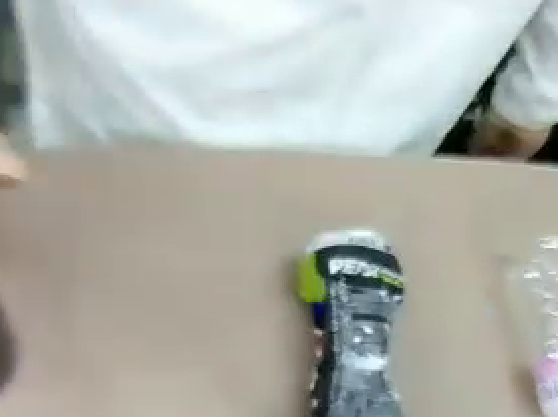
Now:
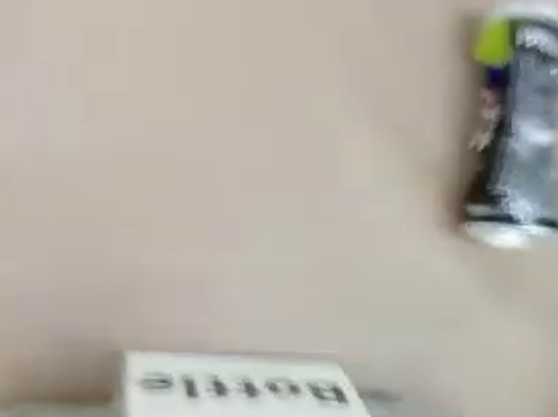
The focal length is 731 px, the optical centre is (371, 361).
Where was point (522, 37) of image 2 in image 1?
[327, 265]
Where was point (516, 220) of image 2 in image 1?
out of view
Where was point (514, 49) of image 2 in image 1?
[327, 279]
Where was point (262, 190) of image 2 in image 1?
out of view
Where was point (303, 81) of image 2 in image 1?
[129, 353]
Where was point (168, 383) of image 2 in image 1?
out of view
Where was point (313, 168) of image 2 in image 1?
out of view
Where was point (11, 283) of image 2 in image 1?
out of view
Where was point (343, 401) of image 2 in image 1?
out of view
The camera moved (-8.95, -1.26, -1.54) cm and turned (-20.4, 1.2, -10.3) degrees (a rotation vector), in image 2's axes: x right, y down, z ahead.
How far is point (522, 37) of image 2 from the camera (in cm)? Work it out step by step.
Match in image 1: (327, 265)
Lens distortion: too large to triangulate
Depth by eye ≈ 35.4 cm
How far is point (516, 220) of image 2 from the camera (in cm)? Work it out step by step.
Match in image 1: out of view, so can't triangulate
Depth by eye ≈ 36.0 cm
